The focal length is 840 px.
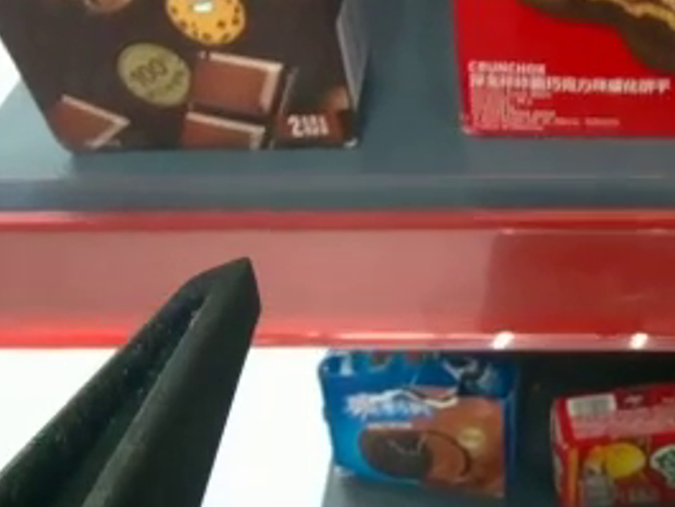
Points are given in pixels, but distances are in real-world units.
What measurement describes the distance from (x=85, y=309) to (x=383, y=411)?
332 mm

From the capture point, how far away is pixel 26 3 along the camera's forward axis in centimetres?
22.4

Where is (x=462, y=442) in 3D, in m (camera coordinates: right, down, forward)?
(0.083, 0.126, 0.547)

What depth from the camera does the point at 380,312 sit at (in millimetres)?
231

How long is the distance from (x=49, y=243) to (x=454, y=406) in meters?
0.341

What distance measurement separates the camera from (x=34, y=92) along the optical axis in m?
0.243

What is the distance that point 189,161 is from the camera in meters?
0.243

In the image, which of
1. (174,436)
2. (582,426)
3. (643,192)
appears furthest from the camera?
(582,426)

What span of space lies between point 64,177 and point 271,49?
0.068 m

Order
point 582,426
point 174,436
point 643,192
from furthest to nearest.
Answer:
point 582,426
point 643,192
point 174,436

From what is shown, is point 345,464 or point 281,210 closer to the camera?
point 281,210

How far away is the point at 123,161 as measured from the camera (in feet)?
0.812

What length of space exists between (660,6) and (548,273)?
7.1 centimetres

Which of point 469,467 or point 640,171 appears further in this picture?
point 469,467

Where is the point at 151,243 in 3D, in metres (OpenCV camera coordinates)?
(-0.048, -0.002, 0.238)

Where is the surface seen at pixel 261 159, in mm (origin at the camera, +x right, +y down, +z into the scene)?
(-19, -25, 239)

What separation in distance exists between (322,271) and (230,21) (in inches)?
2.57

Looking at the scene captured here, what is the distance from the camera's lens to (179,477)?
0.105m

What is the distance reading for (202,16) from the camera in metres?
0.217

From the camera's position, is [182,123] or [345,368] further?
[345,368]

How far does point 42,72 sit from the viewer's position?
238 mm

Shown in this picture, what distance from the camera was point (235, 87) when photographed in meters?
0.230

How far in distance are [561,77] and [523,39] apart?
1.4cm
